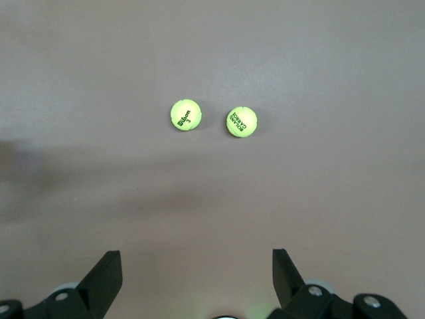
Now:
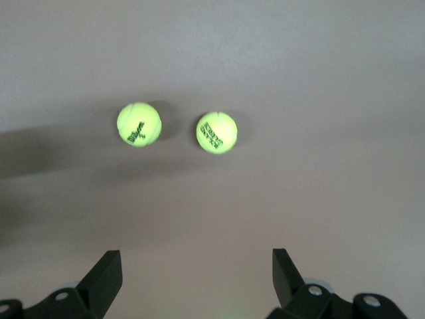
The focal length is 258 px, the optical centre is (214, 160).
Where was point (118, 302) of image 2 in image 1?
[158, 266]
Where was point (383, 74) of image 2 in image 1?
[374, 80]
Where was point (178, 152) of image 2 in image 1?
[213, 139]
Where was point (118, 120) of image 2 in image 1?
[172, 110]
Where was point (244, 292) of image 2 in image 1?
[265, 268]
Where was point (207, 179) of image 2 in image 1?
[234, 161]
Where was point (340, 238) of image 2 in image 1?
[350, 221]
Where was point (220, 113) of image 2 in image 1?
[245, 107]
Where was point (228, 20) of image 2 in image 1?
[251, 43]
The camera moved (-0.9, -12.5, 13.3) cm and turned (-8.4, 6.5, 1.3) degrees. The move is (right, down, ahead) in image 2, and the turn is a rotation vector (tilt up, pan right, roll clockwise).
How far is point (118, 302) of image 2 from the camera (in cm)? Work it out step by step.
Same point in image 1: (158, 266)
Lens distortion: small
Corrected for the turn = (158, 266) rotated by (8.4, -6.5, -1.3) degrees = (132, 228)
Shift in y = 228 - 302 = -74 px
Pixels from centre = 228 - 160 = 68 px
Depth = (focal length · move down - pixels from centre · move ahead) / shift = (258 · (-12.5) - 68 · 13.3) / (-74) = (-3225 - 904.4) / (-74) = -4129.4 / (-74) = 55.8 cm
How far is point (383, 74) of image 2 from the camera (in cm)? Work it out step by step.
Same point in image 1: (374, 80)
Lens distortion: small
Corrected for the turn = (374, 80) rotated by (8.4, -6.5, -1.3) degrees = (341, 39)
Shift in x = 341 - 383 = -42 px
Pixels from centre = 341 - 214 = 127 px
Depth = (focal length · move right - pixels from centre · move ahead) / shift = (258 · (-0.9) - 127 · 13.3) / (-42) = (-232.2 - 1689.1) / (-42) = -1921.3 / (-42) = 45.7 cm
